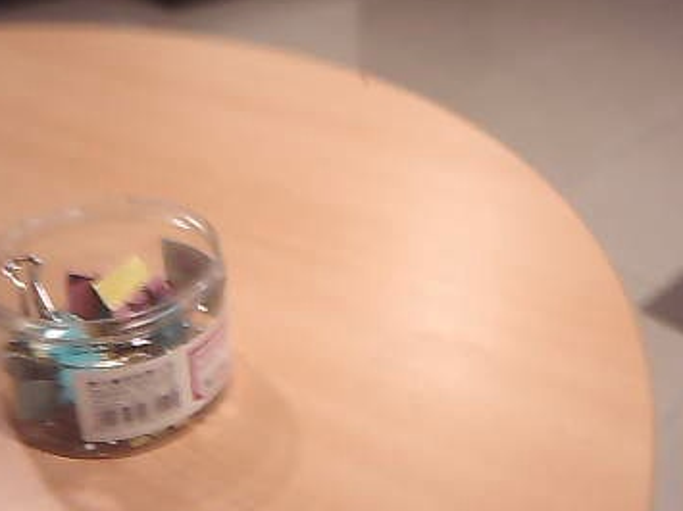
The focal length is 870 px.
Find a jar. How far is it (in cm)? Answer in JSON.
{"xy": [112, 329], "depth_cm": 33.7}
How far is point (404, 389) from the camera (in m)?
0.40
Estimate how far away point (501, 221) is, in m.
0.53
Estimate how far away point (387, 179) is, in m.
0.57
